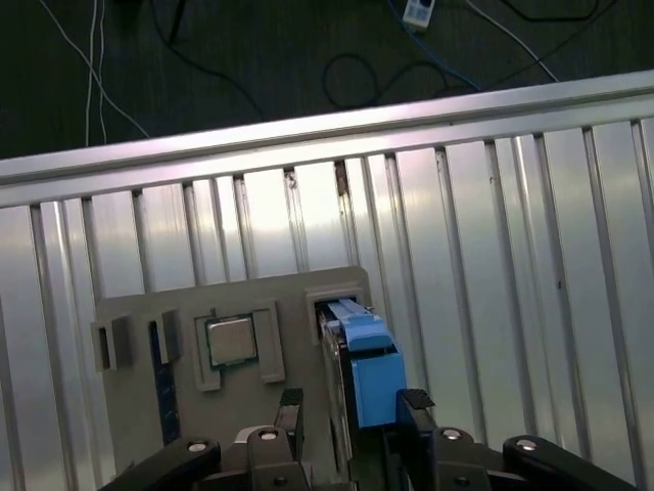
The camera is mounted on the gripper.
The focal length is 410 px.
(1) Could you check which is nearer to the camera, the surface at (51, 216) or the surface at (360, 34)? Reply in plain English.
Solution: The closer one is the surface at (51, 216).
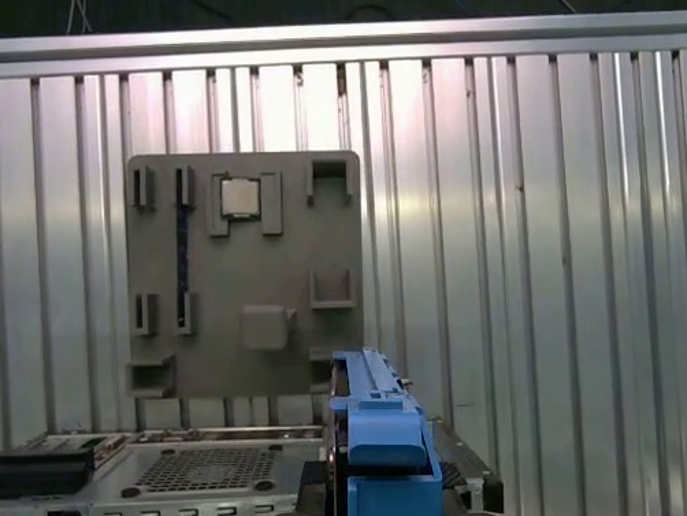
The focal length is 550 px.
(2) Could you check which is nearer to the camera, the surface at (270, 466) or the surface at (413, 474)? Reply in plain English.
Solution: The closer one is the surface at (413, 474).
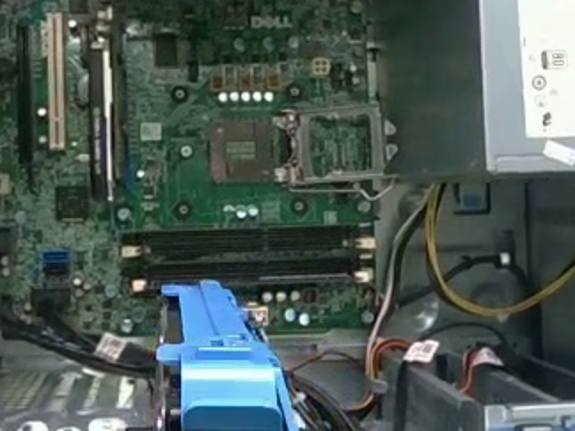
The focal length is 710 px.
(3) Could you check which is nearer to the camera, the surface at (268, 156) or the surface at (481, 31)? Reply in plain English.
Solution: The closer one is the surface at (481, 31).
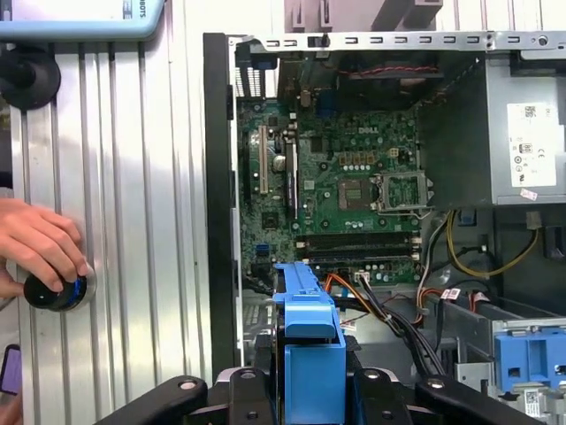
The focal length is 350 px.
(4) Could you check which is nearer to the camera, the surface at (559, 297) or the surface at (360, 235)? Reply in plain English.
Solution: The closer one is the surface at (559, 297).
